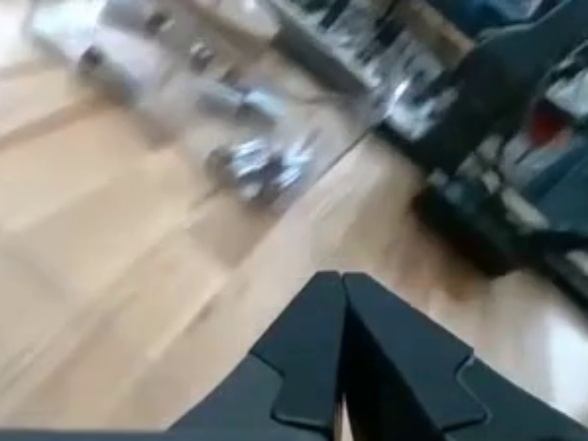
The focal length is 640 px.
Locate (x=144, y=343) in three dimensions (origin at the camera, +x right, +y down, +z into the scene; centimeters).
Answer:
(-7.1, 5.8, 30.7)

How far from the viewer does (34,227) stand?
31.4 cm

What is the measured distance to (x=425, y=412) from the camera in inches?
2.50

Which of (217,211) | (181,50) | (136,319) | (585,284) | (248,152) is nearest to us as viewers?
(136,319)

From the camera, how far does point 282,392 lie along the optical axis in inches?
2.58

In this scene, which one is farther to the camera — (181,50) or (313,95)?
(313,95)

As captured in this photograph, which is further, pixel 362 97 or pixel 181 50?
pixel 362 97

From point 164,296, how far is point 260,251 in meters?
0.10

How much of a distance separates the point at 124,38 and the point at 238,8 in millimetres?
159

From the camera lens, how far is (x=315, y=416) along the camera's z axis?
6.1cm

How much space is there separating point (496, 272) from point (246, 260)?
30.3cm

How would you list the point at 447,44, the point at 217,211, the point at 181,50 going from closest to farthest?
the point at 217,211 → the point at 181,50 → the point at 447,44

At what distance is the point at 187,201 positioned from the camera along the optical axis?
40.6cm

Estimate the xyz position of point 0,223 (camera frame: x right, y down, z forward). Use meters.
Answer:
(-0.140, 0.001, 0.303)

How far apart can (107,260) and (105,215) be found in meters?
0.03

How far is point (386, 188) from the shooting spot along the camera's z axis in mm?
616

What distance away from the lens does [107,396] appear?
275 millimetres

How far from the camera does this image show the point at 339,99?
711mm

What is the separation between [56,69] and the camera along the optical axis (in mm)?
417

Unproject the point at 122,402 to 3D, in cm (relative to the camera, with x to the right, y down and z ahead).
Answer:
(-7.4, 7.8, 27.7)

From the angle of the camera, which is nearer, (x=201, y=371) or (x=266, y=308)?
(x=201, y=371)

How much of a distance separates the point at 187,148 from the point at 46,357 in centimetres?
21.2

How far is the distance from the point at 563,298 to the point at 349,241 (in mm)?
332
